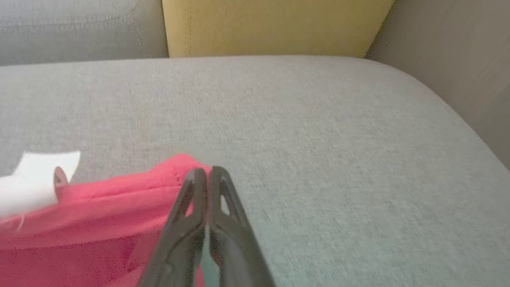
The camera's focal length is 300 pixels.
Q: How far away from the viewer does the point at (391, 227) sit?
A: About 21.0 cm.
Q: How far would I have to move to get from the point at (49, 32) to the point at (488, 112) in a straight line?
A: 54.4 cm or so.
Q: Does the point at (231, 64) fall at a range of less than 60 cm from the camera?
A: yes
